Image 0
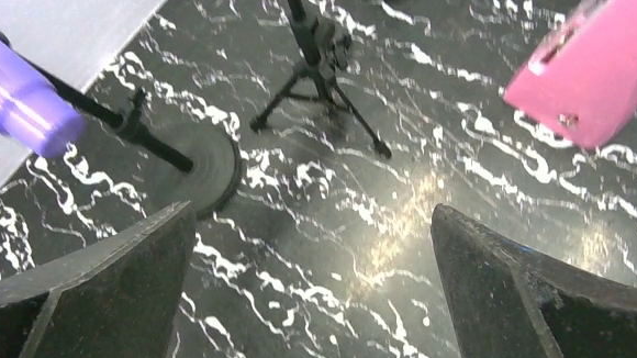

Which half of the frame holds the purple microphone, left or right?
Left
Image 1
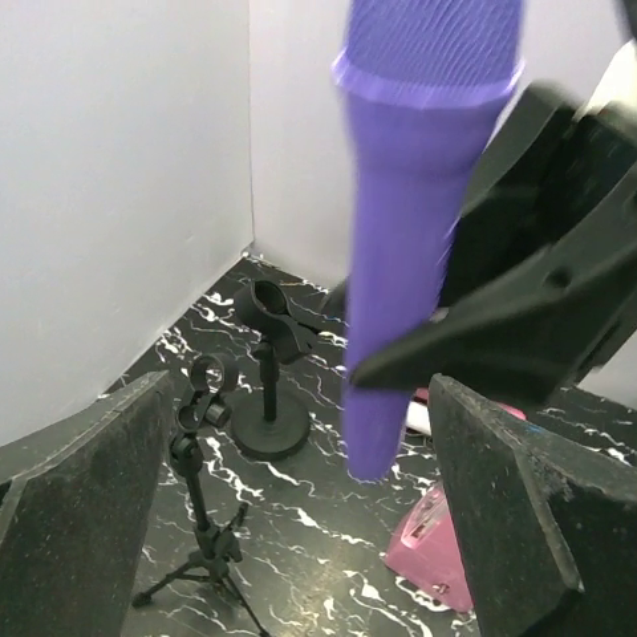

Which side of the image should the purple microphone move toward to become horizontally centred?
Left
